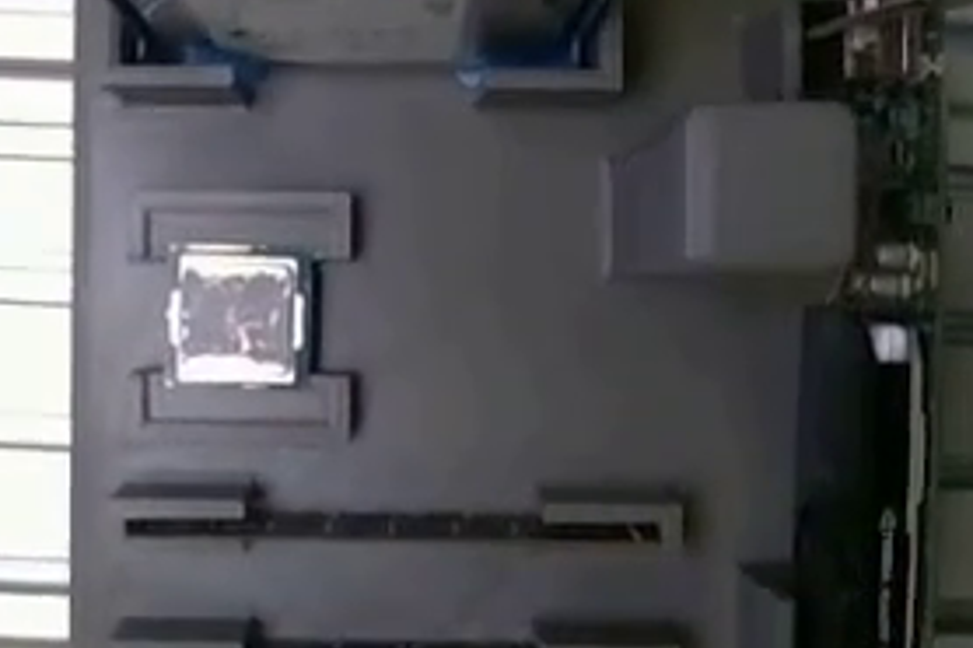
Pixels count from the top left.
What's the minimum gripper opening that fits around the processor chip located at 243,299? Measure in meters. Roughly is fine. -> 0.03
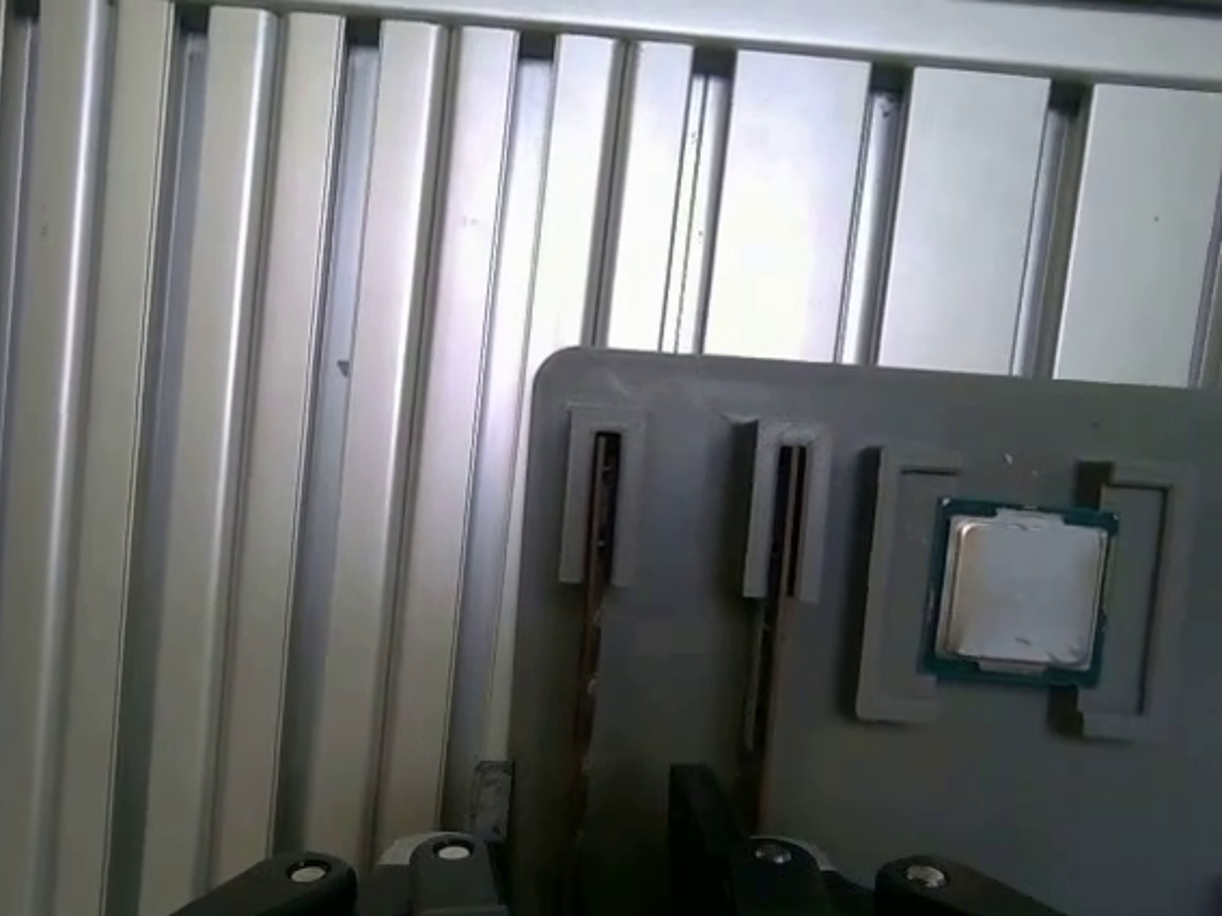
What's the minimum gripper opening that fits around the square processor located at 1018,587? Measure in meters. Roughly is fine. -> 0.03
